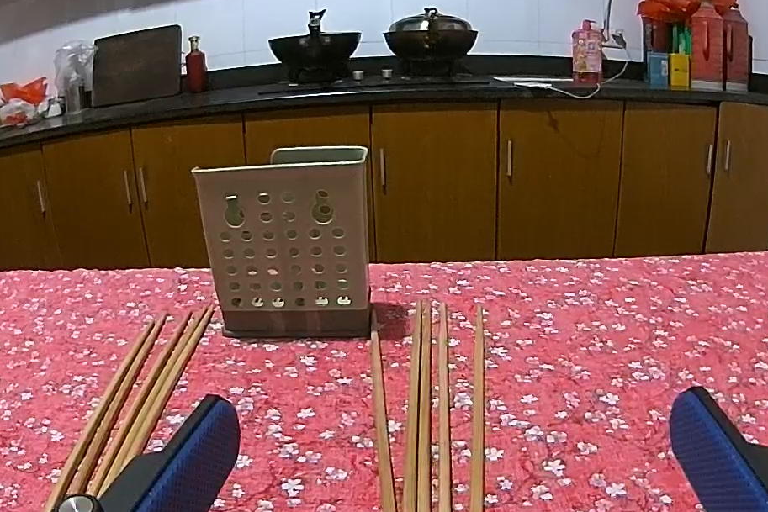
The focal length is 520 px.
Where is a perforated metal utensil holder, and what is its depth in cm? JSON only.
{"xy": [286, 226], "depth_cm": 38.1}
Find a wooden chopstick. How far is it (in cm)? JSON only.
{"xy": [379, 385], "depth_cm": 34.7}
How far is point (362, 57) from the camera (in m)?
1.94
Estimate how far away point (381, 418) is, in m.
0.31
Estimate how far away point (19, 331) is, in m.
0.38
